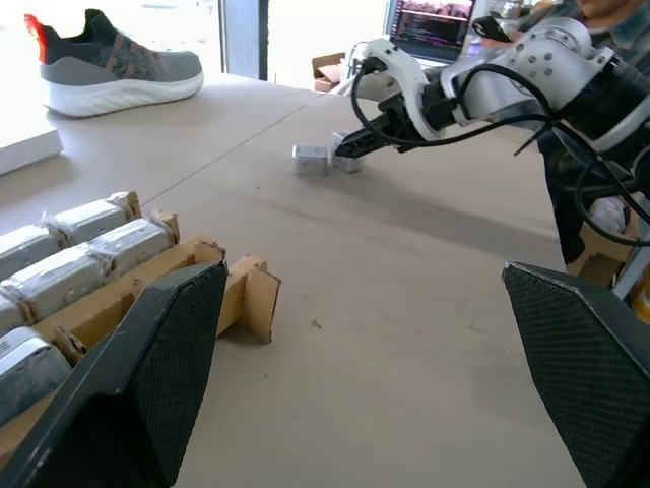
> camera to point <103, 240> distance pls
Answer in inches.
9.4 in
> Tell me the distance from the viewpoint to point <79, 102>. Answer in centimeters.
51.0 cm
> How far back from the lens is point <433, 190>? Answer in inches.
16.8 in
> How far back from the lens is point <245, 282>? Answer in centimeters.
24.2 cm
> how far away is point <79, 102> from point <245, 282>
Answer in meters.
0.432 m
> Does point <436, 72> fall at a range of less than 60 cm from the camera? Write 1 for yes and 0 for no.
1
